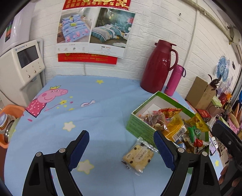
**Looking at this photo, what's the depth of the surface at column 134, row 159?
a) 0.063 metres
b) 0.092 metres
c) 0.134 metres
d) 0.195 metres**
d

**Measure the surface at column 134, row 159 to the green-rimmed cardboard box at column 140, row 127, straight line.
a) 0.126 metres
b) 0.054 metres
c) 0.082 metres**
c

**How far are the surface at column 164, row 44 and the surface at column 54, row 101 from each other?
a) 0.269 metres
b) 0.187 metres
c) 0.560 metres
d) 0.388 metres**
c

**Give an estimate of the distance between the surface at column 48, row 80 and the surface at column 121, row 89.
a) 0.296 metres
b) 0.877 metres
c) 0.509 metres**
c

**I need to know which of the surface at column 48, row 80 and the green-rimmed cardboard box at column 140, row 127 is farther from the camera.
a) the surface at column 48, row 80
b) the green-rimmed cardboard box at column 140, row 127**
a

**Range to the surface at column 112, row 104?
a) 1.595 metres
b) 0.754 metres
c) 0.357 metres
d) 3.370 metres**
c

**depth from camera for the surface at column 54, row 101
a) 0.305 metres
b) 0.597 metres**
a

